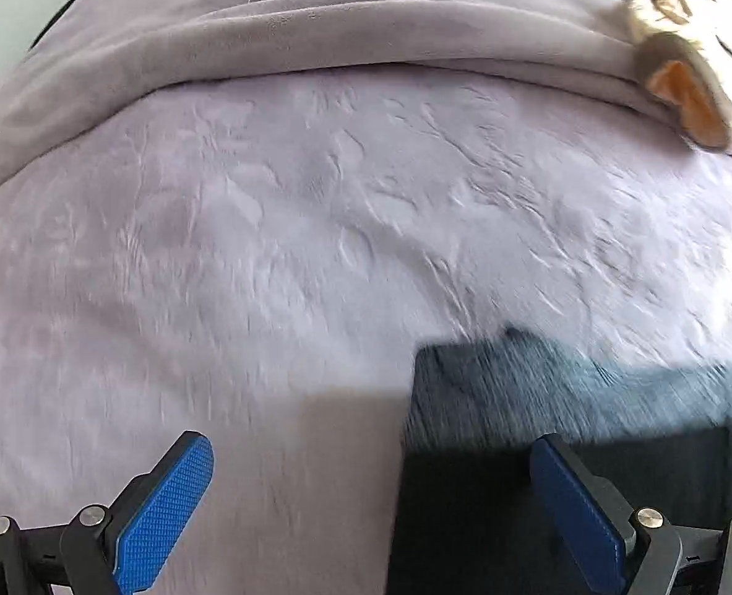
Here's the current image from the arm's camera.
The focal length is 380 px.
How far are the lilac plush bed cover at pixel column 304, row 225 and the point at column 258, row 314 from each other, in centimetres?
5.7 centimetres

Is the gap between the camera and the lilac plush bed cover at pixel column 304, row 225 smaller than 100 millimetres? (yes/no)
no

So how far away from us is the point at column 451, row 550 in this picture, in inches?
4.7 inches

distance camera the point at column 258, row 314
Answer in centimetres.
19.9 centimetres

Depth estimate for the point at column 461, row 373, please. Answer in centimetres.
15.2 centimetres

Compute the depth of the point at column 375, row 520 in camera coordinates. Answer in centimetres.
15.8 centimetres

